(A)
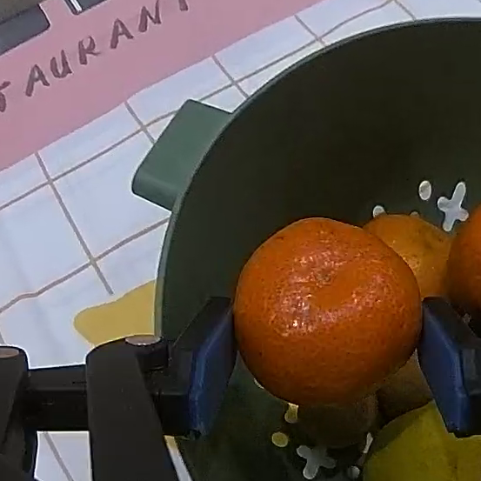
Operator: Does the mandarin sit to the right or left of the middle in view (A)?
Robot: Right.
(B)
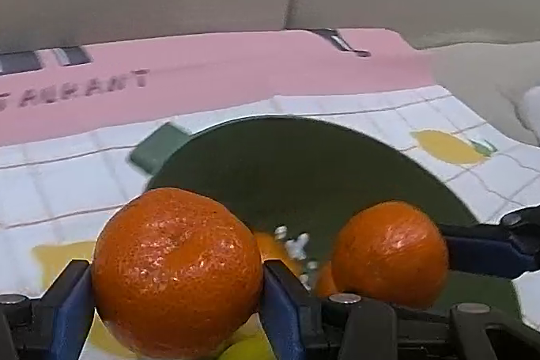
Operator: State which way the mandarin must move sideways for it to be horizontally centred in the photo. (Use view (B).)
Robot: Right.
